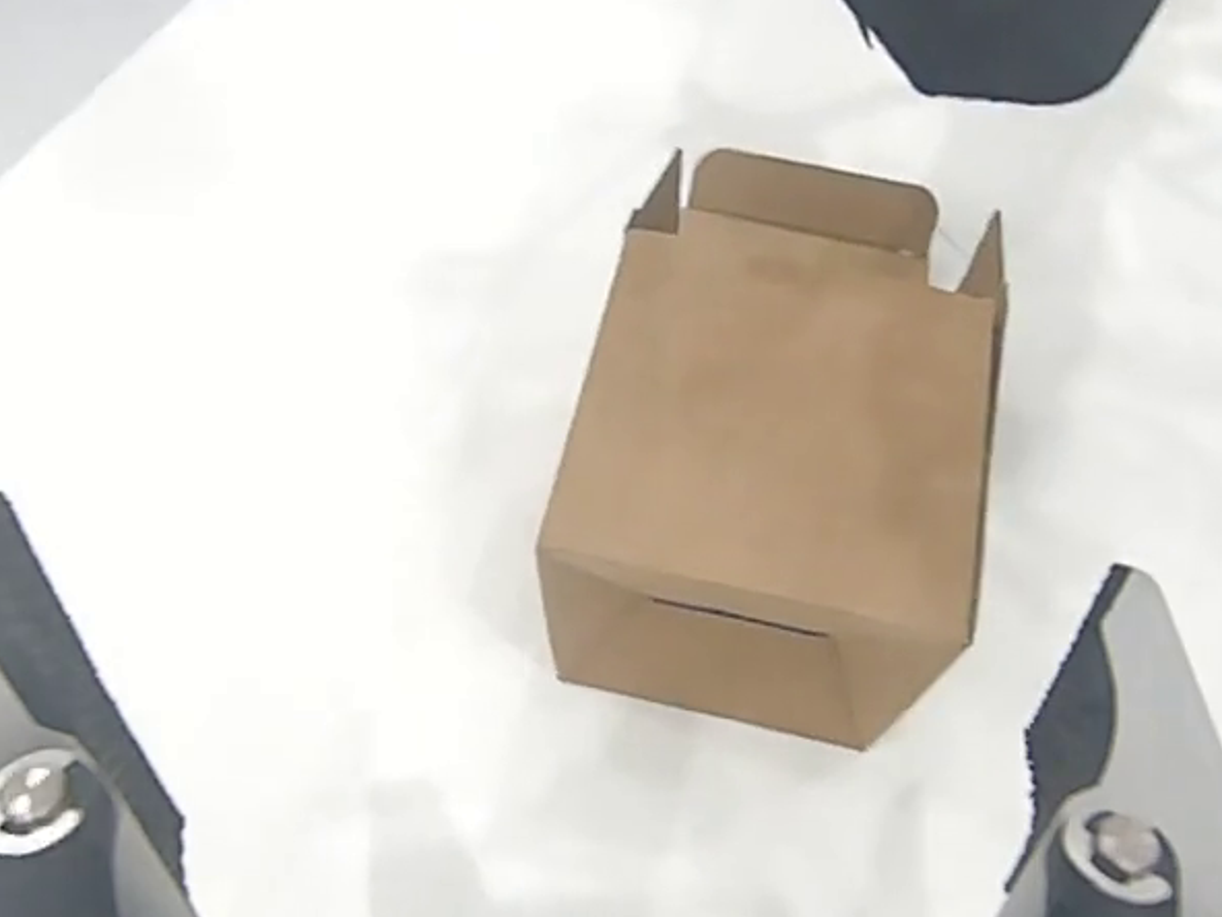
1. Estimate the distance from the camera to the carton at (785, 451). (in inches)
It's roughly 7.6 in from the lens.
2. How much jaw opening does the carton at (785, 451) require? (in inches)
It measures about 3.2 in.
